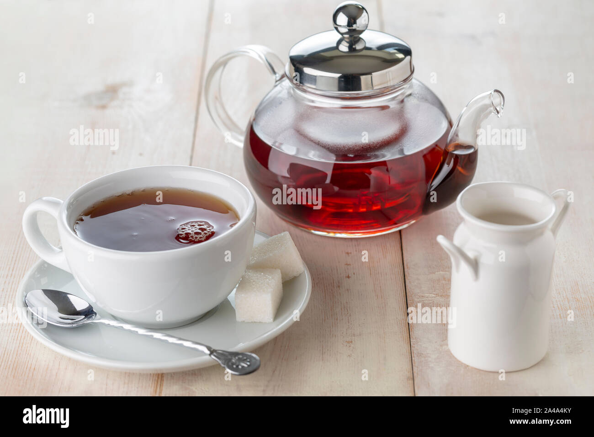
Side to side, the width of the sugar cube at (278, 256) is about 0.02 m.
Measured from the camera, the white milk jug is 0.48 m away.
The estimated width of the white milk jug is 0.05 m.
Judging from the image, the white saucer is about 0.13 m long.
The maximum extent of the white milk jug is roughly 0.09 m.
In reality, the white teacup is 0.11 m wide.
